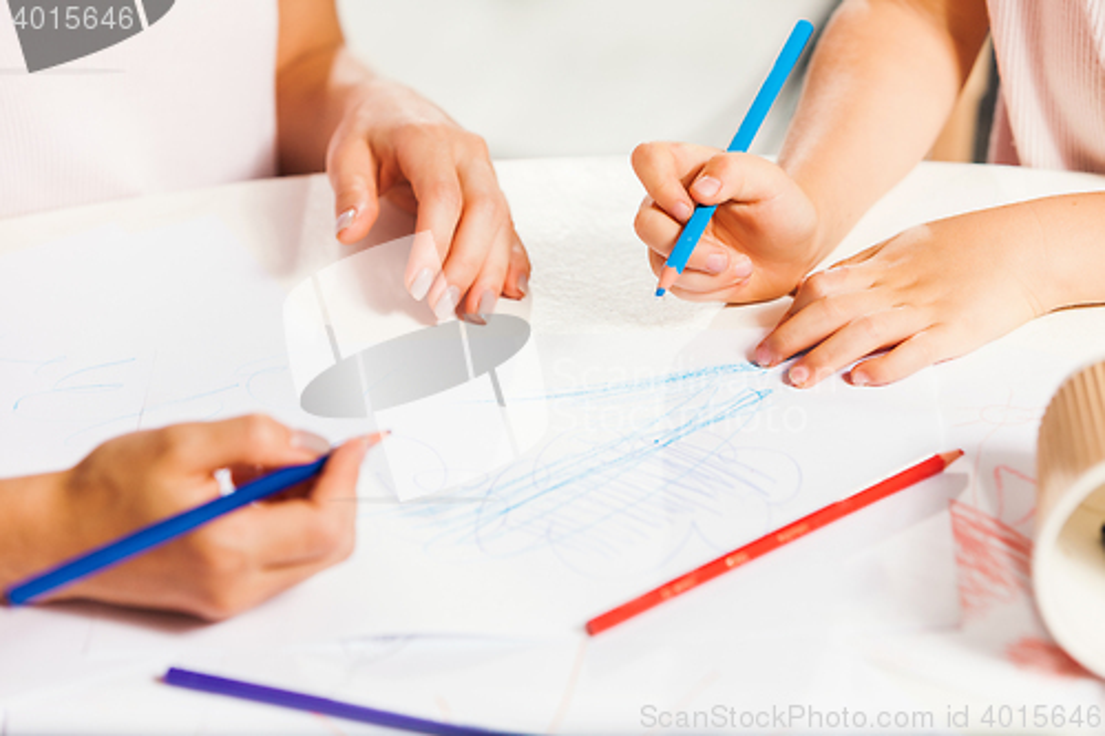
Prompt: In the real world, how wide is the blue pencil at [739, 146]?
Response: 0.008 metres

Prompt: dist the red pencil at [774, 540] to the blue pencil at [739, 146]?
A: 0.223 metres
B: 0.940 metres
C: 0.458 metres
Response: A: 0.223 metres

